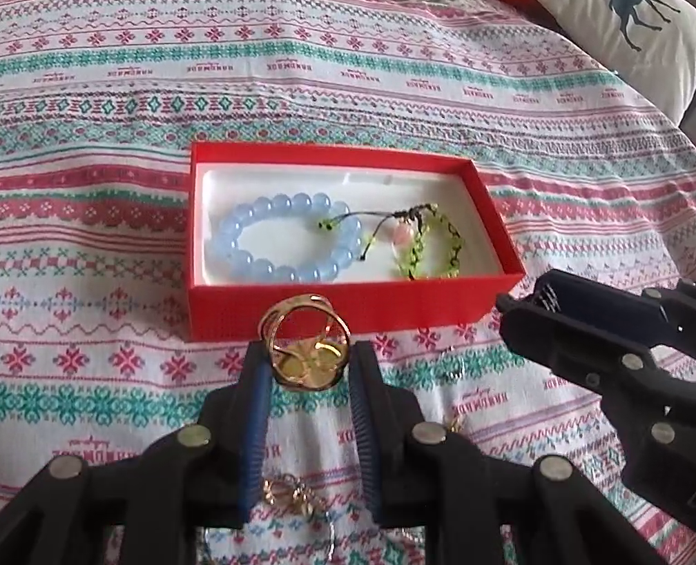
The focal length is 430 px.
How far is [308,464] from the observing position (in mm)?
191

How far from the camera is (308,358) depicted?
119 mm

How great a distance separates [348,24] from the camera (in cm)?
38.4

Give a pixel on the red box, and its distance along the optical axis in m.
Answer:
(354, 305), 0.206 m

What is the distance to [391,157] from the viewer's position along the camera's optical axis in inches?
9.80

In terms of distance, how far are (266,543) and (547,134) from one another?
469mm

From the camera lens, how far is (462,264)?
241 millimetres

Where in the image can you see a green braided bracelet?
(433, 246)

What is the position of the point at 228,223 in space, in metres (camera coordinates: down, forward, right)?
(-0.029, 0.203, -0.059)

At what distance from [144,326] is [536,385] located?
0.234m

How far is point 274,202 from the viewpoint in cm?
21.8

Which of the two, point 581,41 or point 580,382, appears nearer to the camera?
point 580,382

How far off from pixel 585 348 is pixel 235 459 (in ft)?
0.334

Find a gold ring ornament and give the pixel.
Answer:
[302, 343]

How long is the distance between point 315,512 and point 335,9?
0.450m

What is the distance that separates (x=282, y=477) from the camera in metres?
0.185

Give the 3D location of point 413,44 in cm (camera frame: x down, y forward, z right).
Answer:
(-25.5, 40.6, 7.6)

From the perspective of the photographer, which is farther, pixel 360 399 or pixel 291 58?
pixel 291 58

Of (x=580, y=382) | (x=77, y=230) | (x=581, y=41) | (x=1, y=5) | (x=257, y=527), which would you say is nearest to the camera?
(x=580, y=382)

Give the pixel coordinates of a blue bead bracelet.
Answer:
(285, 239)

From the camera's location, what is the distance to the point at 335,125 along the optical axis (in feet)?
1.000
